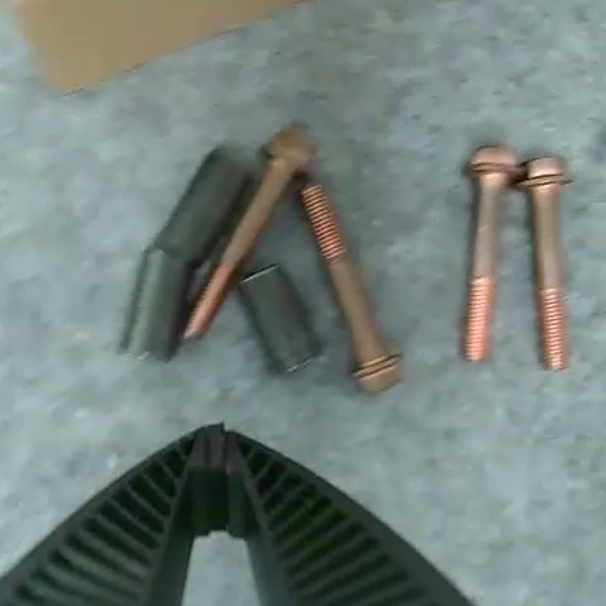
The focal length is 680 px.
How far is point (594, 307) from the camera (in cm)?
25.3
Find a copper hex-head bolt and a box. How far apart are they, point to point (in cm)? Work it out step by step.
Copper hex-head bolt: pixel (546, 173), depth ≈ 23.7 cm
Box: pixel (92, 23), depth ≈ 19.2 cm
Difference across the image ≈ 15.0 cm
Depth difference = 23.7 - 19.2 = 4.5 cm
Straight-line distance = √(difference across the image² + depth difference²) = √(15.0² + 4.5²) = 15.7 cm
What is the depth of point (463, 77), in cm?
24.9
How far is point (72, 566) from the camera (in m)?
0.09
